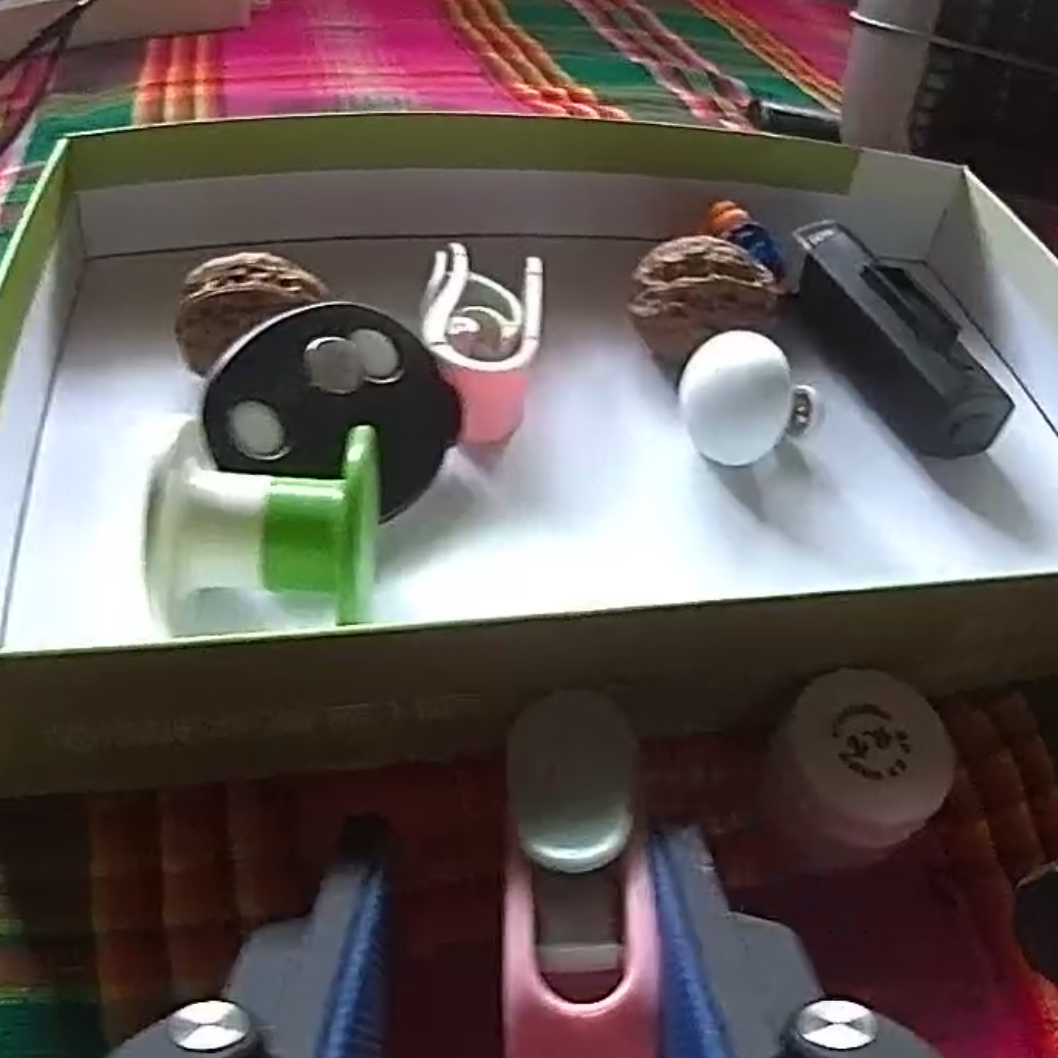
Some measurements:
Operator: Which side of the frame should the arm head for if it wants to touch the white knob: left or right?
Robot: Right.
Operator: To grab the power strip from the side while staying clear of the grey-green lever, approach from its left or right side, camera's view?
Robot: Left.
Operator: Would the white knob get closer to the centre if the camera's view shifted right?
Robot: Yes.
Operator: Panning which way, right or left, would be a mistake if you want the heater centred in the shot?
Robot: Left.
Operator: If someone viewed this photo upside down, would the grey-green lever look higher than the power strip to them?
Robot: Yes.
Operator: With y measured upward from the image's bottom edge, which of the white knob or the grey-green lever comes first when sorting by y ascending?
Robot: The grey-green lever.
